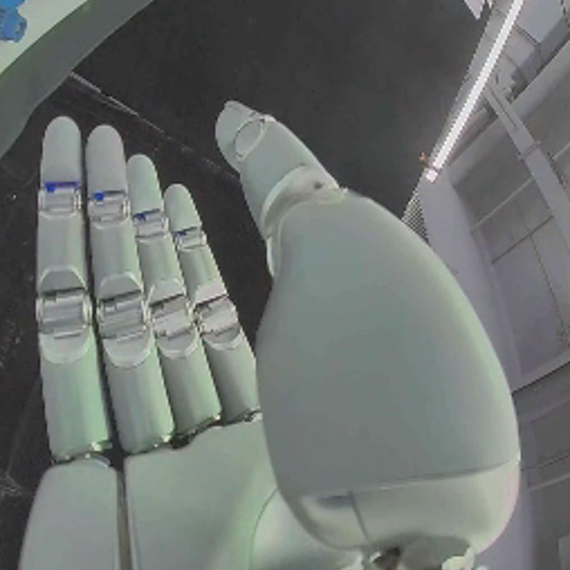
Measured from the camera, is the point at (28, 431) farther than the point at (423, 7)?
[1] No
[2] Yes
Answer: 1
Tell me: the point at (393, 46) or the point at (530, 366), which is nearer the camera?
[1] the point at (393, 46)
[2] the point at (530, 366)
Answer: 1
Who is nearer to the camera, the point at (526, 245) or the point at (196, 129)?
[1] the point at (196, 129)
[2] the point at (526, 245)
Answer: 1
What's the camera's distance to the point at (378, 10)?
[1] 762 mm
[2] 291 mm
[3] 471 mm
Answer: 1
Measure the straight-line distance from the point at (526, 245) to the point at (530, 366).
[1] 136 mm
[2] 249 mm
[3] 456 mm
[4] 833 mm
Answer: 4
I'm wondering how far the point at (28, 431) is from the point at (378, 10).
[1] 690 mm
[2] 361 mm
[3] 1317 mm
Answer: 3
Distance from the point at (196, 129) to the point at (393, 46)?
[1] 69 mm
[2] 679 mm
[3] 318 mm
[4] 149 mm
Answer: 2
